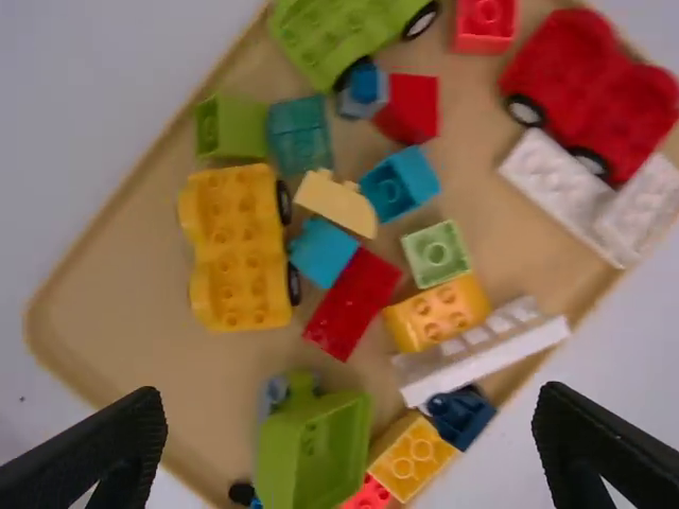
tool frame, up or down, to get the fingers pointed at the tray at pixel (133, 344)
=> You'd move down.
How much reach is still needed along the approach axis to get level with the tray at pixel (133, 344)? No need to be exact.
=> 15 centimetres from the fingertips.
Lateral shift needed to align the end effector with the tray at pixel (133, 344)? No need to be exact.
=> Around 14 centimetres to the left.
